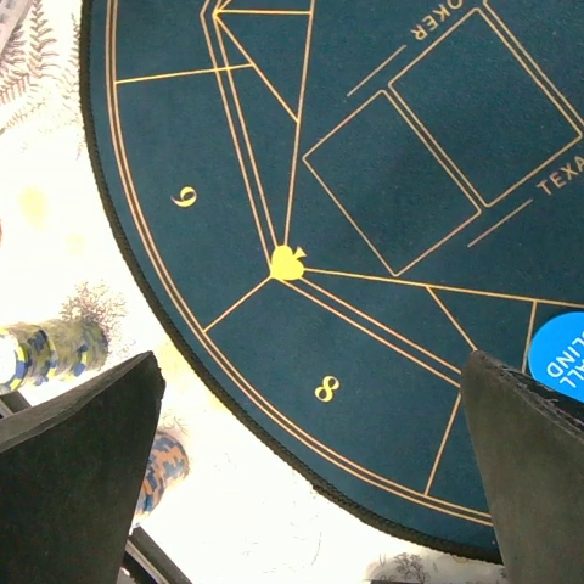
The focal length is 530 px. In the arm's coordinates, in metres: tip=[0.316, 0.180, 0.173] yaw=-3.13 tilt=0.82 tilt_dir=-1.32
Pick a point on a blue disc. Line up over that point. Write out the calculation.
Blue disc: pixel (578, 359)
Going straight down, the gripper lands at: (385, 306)
Gap right in the picture ≈ 0.104 m
Gap up in the picture ≈ -0.026 m
Picture right, in the arm's axes = (cos(yaw), sin(yaw)) = (cos(-3.13), sin(-3.13)) = (-1.000, -0.012)
Picture up, in the arm's axes = (-sin(yaw), cos(yaw)) = (0.012, -1.000)
Move = gap right × picture right + gap up × picture up = 0.104 × (-1.000, -0.012) + (-0.026) × (0.012, -1.000) = (-0.104, 0.025) m
Target = tip + move = (0.316, 0.180) + (-0.104, 0.025) = (0.212, 0.205) m
Distance to move = √((-0.104)² + 0.025²) = 0.107 m
Lined up before moving (within 0.02 m)? 0.107 ≥ 0.02, so no
